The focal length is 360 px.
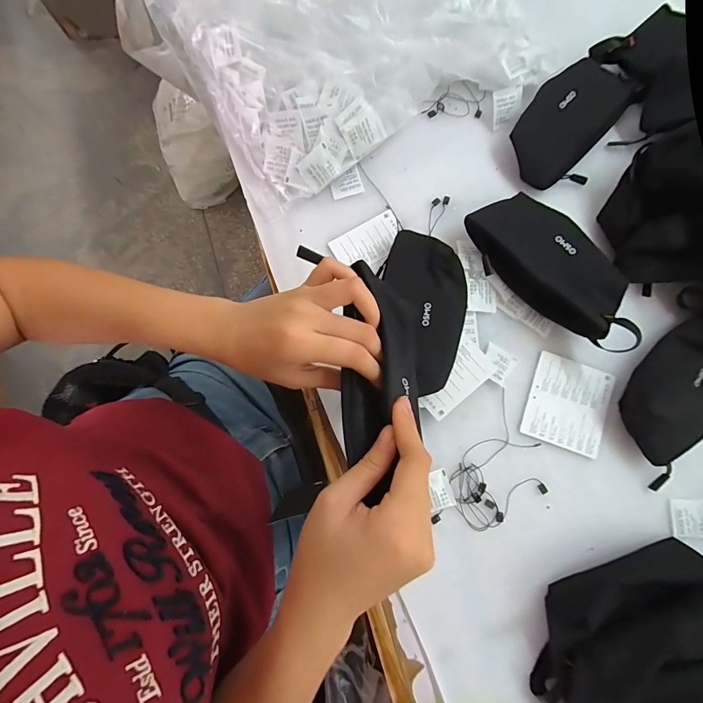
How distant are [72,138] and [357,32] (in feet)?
5.588

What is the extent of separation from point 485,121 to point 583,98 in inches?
4.53

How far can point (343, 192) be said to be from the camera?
456 millimetres

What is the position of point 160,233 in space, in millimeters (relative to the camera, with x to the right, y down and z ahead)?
(-671, -415, 1274)

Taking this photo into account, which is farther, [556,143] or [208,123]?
[208,123]

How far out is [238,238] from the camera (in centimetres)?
125.2

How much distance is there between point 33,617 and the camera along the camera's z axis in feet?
0.576

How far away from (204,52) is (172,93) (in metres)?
0.848

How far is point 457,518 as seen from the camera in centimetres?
39.1

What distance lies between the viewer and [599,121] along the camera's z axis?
45.9cm

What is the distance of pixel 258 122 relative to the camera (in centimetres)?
42.8

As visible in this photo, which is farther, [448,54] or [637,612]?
[448,54]

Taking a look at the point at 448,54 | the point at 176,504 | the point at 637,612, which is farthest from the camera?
the point at 448,54

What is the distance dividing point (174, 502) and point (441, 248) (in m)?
0.353

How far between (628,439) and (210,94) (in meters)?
0.657

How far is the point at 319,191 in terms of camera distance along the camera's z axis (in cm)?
45.2

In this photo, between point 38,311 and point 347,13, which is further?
point 347,13

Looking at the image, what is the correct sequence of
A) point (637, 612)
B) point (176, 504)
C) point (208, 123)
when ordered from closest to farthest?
1. point (176, 504)
2. point (637, 612)
3. point (208, 123)

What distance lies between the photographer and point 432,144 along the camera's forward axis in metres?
0.474

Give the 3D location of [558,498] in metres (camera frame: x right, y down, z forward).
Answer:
(0.230, 0.163, 0.400)

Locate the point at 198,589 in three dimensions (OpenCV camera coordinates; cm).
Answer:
(-10.6, 16.6, 25.0)

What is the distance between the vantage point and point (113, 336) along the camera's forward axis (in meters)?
0.309

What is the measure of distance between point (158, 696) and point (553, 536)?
14.78 inches
